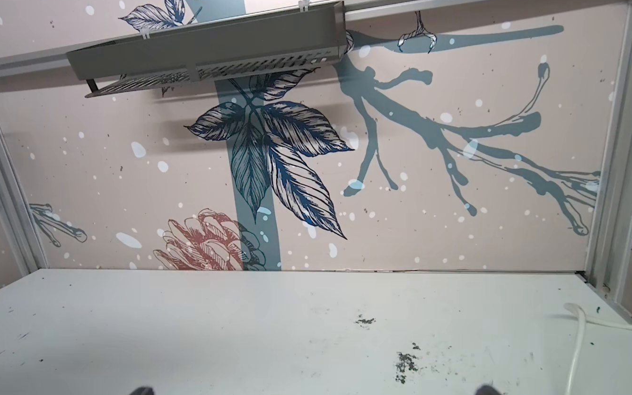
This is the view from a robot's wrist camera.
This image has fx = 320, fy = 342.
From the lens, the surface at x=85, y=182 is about 72.0 centimetres away.
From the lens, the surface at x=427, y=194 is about 58.0 centimetres away.
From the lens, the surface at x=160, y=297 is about 56.6 centimetres away.
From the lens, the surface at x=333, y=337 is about 42.5 centimetres away.
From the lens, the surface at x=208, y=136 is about 64.3 centimetres away.
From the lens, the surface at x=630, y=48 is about 45.6 centimetres away.
